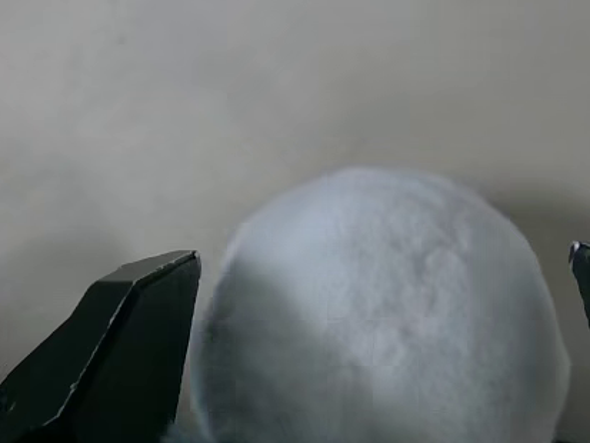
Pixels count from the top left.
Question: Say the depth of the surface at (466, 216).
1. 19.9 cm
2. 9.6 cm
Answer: 2

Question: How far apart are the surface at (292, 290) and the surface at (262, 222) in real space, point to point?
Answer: 2.0 cm

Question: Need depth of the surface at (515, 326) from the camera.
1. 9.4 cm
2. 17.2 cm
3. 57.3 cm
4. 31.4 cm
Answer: 1

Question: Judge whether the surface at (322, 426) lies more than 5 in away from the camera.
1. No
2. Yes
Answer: 1

